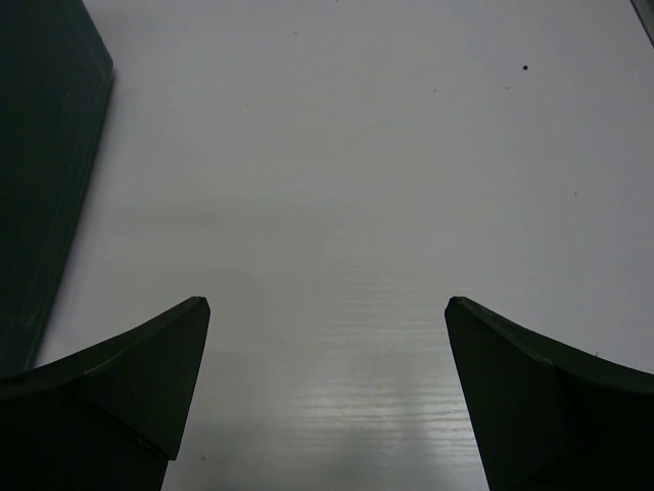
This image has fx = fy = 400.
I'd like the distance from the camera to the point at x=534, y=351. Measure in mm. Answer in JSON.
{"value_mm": 91}
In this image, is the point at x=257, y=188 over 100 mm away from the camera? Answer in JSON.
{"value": true}
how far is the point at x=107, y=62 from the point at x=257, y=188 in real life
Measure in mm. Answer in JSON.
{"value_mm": 158}
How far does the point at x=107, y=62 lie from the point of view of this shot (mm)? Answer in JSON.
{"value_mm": 297}
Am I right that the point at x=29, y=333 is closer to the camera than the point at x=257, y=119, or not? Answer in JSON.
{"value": true}
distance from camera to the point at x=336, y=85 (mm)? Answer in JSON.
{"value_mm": 305}
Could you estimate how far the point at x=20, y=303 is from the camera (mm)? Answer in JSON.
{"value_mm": 202}
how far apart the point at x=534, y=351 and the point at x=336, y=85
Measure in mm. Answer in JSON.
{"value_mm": 264}
